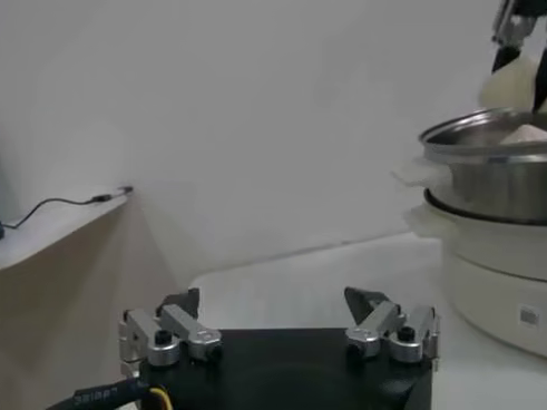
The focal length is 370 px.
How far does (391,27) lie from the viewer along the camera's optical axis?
0.66 m

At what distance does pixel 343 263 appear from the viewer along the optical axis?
673 mm

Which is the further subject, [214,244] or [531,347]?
[214,244]

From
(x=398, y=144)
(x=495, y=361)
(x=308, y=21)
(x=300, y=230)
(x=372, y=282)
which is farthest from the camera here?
(x=300, y=230)

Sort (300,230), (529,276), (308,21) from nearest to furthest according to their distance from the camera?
(529,276) → (308,21) → (300,230)

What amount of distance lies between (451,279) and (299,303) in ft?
0.74

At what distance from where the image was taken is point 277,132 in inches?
28.01

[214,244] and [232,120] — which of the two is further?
[214,244]

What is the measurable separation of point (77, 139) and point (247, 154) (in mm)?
359

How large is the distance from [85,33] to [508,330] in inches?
32.11

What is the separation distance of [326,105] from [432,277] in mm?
354

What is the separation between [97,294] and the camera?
0.82m

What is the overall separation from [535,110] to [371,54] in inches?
13.48

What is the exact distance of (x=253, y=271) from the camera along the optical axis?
0.73 m

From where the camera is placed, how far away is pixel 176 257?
790 mm

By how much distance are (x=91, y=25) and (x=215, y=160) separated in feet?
1.15

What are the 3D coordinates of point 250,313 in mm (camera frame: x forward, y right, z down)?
(576, -38, 172)

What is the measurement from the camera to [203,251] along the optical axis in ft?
2.57

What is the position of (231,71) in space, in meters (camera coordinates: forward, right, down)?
(0.689, -0.081, -0.251)

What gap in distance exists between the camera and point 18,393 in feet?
2.98

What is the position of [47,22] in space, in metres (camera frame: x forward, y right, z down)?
(0.685, -0.440, -0.354)

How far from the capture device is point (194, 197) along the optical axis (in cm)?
75.4
